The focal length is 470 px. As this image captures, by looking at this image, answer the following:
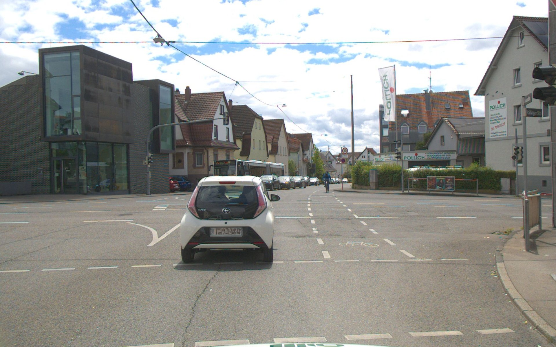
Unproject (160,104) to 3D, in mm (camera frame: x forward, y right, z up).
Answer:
(41652, -10882, 5644)

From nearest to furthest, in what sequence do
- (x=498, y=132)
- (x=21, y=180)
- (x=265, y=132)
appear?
(x=21, y=180), (x=498, y=132), (x=265, y=132)

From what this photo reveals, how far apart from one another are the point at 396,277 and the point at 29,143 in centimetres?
3348

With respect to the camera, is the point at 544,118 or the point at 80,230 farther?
the point at 544,118

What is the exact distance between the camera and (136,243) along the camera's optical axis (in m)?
10.7

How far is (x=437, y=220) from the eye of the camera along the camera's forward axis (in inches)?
640

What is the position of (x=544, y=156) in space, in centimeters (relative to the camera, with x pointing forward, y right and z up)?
(4281, 2398, 126)

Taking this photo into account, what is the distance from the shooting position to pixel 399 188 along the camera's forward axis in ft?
120

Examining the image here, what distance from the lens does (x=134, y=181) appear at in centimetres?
3825

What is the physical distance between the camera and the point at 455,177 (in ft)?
109

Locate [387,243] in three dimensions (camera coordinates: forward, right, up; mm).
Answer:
(10572, 2366, -1575)

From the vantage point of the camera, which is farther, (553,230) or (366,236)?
(553,230)

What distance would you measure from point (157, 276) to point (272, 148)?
7277 centimetres

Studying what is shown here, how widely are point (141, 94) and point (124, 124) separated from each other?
4329 millimetres

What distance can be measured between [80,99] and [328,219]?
23.1 metres

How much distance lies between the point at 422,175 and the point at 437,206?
578 inches

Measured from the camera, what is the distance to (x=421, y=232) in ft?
42.3

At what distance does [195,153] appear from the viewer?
5239 cm

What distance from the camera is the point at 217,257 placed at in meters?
8.35

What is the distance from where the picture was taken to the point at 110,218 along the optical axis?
15.8 metres

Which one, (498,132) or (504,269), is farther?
(498,132)

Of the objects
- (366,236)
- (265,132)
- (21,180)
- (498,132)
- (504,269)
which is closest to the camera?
(504,269)

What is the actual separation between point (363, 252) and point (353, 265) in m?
1.45
